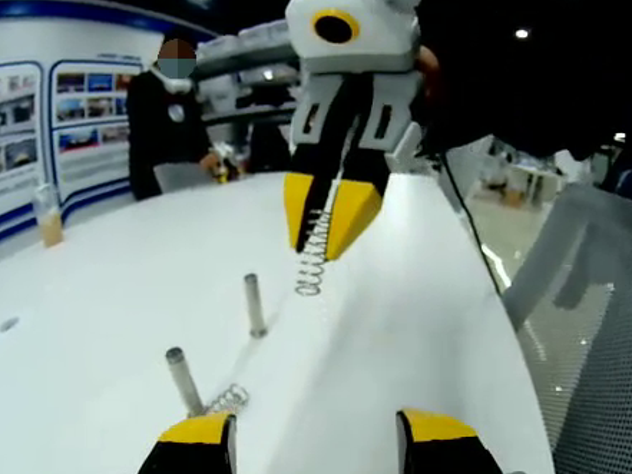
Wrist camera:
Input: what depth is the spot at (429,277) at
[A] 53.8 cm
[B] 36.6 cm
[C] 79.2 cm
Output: [B]
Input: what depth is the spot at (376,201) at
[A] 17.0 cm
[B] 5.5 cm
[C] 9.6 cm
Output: [A]
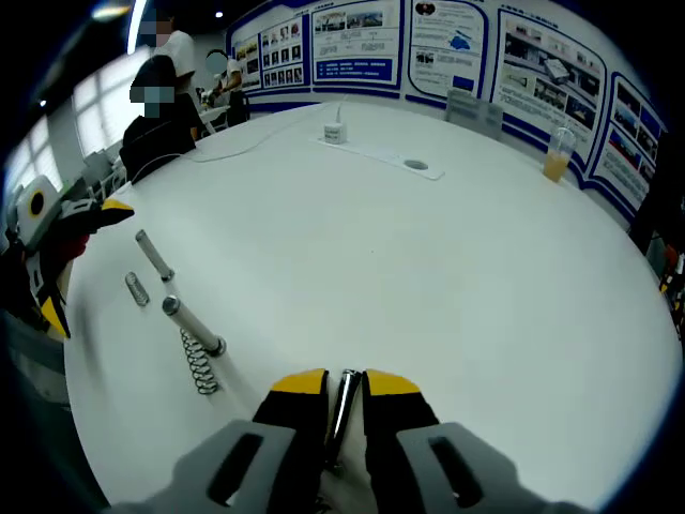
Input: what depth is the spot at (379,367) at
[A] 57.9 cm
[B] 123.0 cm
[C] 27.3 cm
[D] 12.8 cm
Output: [D]
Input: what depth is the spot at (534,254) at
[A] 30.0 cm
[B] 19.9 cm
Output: [B]
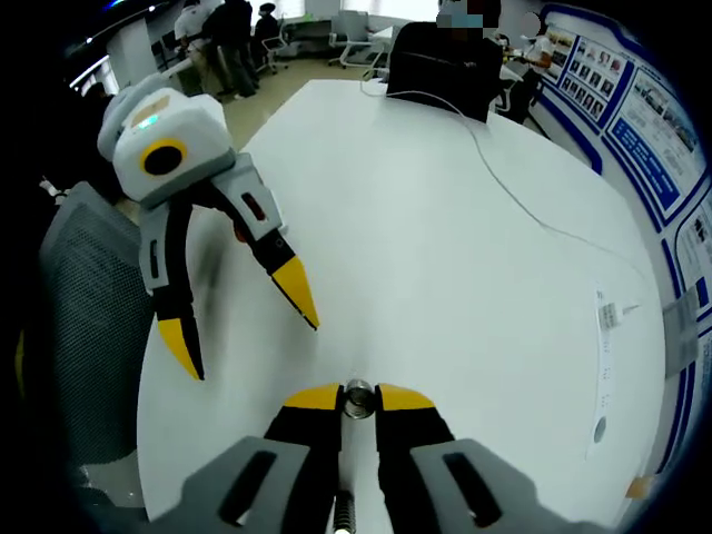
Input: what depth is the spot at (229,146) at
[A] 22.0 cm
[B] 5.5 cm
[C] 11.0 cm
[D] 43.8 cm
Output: [C]
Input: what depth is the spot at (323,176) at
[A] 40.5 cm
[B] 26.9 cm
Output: [B]
